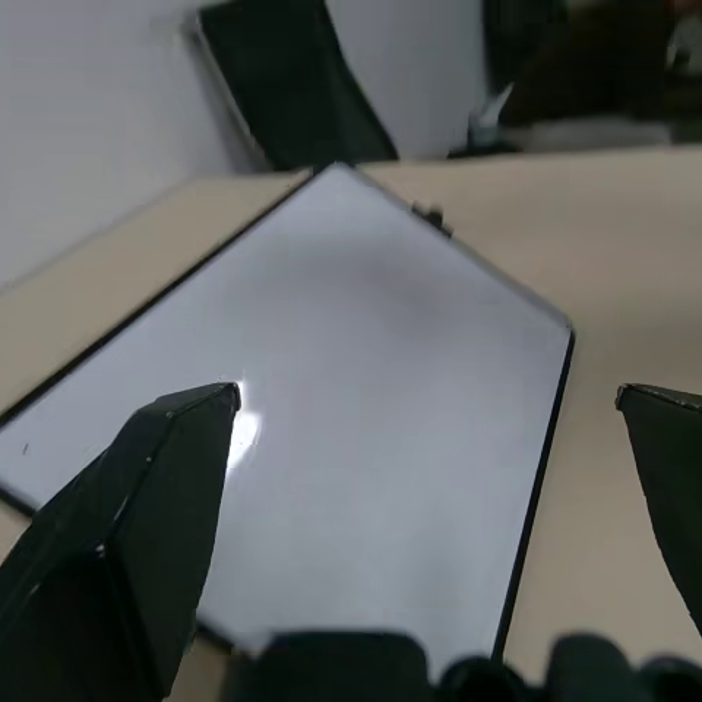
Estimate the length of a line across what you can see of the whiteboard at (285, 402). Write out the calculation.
Real span ≈ 19.9 cm
Endpoints: (143, 311), (522, 555)
Apparent span = sqrt((522 - 143)^2 + (555 - 311)^2) = 451 px
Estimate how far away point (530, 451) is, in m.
0.30
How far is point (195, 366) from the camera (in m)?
0.24
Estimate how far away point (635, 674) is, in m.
0.05
